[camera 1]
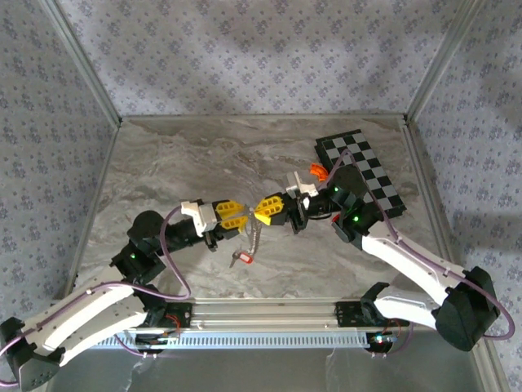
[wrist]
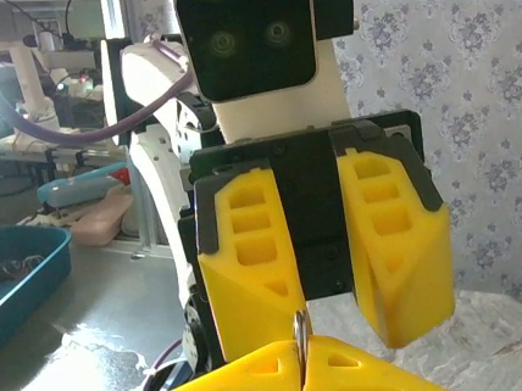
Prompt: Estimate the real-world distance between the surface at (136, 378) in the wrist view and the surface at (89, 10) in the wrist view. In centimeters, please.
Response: 59.5 cm.

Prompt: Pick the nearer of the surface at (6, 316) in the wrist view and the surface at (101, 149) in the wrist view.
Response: The surface at (6, 316) in the wrist view.

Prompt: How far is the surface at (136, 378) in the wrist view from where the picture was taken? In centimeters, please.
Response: 55.9 cm.

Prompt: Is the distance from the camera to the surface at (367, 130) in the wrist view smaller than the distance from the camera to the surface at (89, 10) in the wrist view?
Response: Yes.

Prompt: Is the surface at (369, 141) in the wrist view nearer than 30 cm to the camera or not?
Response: Yes.

